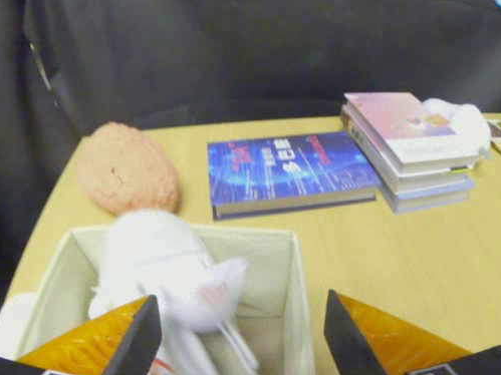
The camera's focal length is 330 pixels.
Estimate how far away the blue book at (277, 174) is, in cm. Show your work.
Real span ≈ 26.1 cm
Edge pixels: (209, 181), (372, 166)
Apparent span = √((372 − 209)² + (181 − 166)²) = 164 px
Distance = focal length × real span ÷ apparent span = 330 × 26.1 ÷ 164 = 52.5 cm
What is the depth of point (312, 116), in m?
0.820
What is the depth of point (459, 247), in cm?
40.8
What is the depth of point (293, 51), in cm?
70.2
